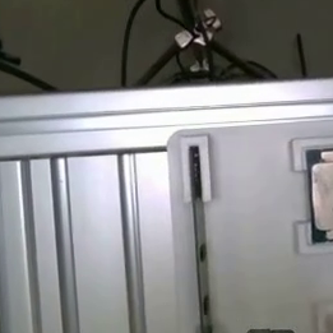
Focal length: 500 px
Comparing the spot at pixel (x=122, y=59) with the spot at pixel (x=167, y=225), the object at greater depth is the spot at pixel (x=122, y=59).
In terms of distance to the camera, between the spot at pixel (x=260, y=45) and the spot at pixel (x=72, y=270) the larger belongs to the spot at pixel (x=260, y=45).
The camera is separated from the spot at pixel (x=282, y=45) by 1102 mm.
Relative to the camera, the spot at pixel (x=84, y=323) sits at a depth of 306 mm.
